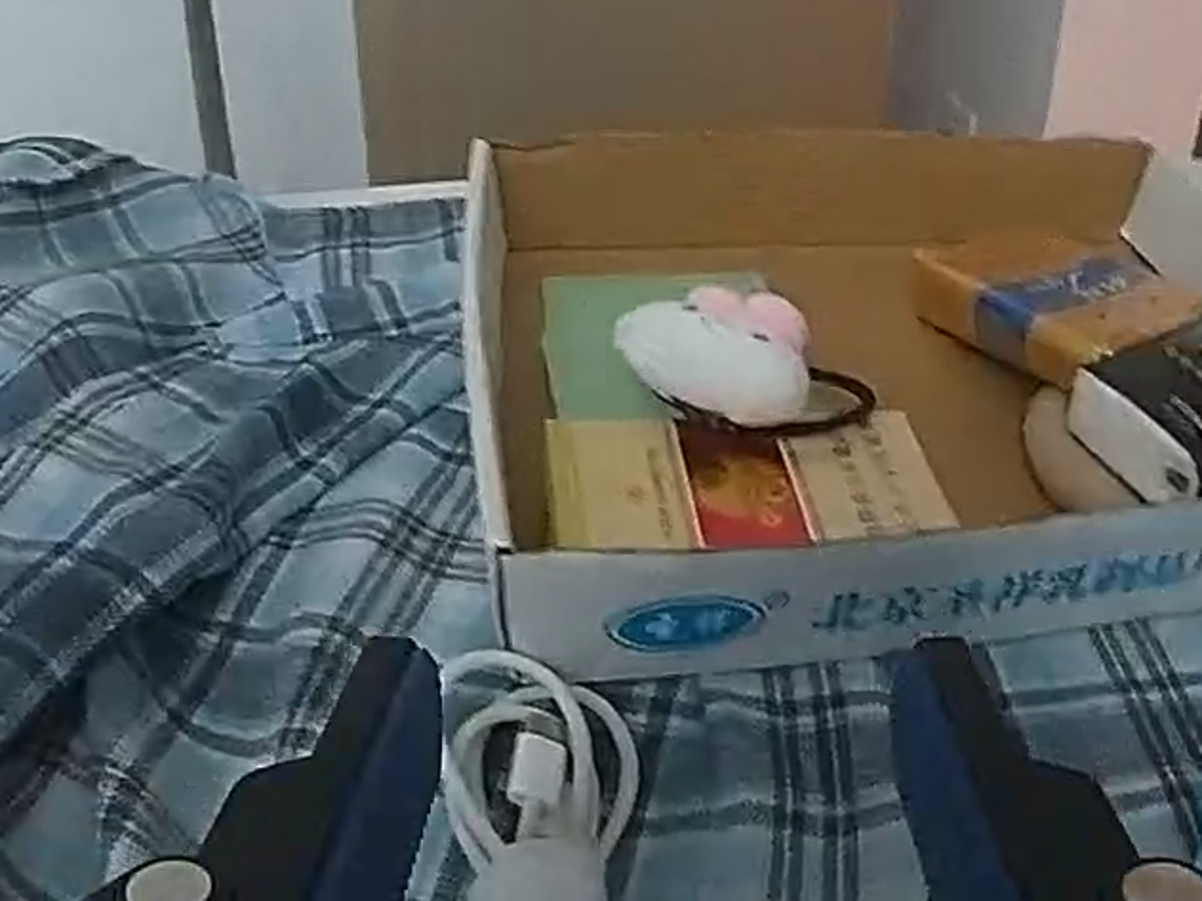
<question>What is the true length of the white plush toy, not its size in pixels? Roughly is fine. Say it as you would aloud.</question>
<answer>four centimetres</answer>
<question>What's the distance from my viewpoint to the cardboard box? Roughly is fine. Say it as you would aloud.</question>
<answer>thirty-nine centimetres</answer>
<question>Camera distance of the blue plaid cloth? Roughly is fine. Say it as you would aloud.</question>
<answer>twenty-three centimetres</answer>
